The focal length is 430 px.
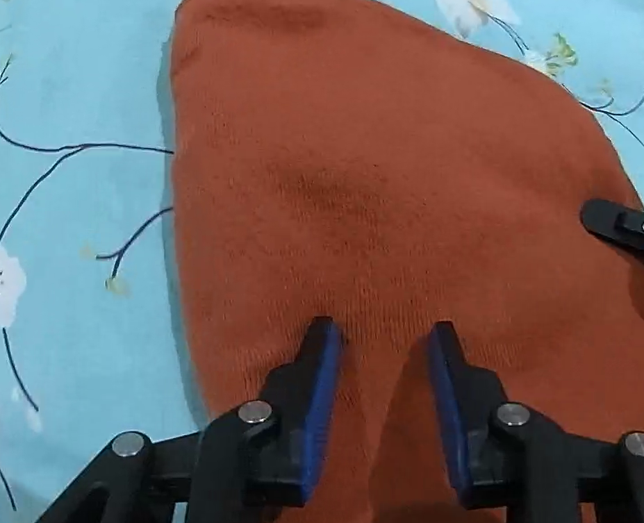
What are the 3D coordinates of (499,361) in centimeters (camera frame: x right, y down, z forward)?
(5.9, 3.5, 13.6)

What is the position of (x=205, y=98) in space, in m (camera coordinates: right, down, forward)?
(-0.044, -0.059, 0.147)

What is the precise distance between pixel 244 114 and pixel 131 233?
0.193 feet

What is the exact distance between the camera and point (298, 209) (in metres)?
0.137

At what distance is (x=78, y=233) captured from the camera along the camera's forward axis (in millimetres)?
139

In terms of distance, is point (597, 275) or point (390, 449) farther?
point (597, 275)

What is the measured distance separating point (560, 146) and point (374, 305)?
128 mm

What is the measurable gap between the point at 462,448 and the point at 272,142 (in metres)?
0.111

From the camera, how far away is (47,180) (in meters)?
0.143

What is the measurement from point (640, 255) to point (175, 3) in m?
0.274

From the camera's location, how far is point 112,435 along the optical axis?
115 mm

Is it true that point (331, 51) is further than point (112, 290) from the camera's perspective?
Yes

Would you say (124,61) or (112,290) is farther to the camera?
(124,61)

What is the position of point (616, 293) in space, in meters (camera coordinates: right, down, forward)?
(0.130, 0.017, 0.159)

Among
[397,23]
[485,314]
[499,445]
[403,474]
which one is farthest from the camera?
[397,23]

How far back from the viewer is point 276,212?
136 mm

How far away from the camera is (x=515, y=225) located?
0.156 meters

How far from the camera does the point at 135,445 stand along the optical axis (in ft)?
0.247

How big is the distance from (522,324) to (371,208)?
6.9cm

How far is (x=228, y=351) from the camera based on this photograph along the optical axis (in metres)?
0.120

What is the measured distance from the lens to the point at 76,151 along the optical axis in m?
0.150

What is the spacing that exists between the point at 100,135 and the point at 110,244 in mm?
50

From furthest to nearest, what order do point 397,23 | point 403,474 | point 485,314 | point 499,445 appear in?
point 397,23, point 485,314, point 403,474, point 499,445
